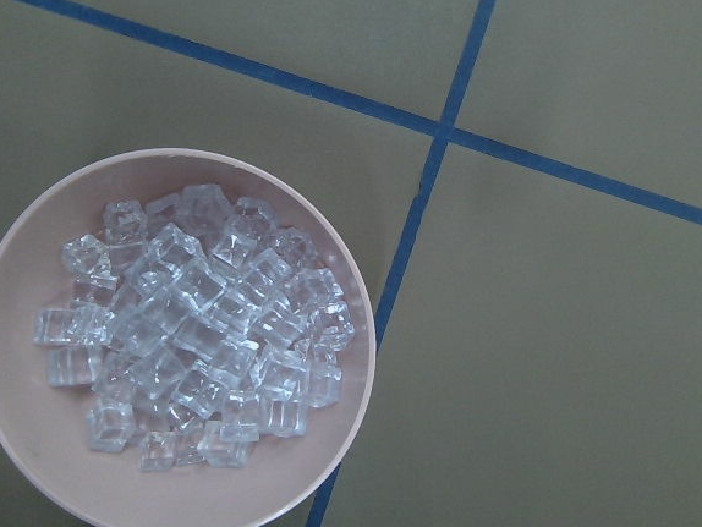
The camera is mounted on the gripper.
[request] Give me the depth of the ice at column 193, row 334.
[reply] I'd estimate 32.2 centimeters.
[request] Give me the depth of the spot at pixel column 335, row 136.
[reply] I'd estimate 37.3 centimeters.
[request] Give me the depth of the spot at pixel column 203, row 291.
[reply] I'd estimate 32.0 centimeters.
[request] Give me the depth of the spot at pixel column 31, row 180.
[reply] I'd estimate 36.8 centimeters.
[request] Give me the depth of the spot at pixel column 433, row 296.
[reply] I'd estimate 38.3 centimeters.
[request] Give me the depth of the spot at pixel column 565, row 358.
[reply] I'd estimate 39.0 centimeters.
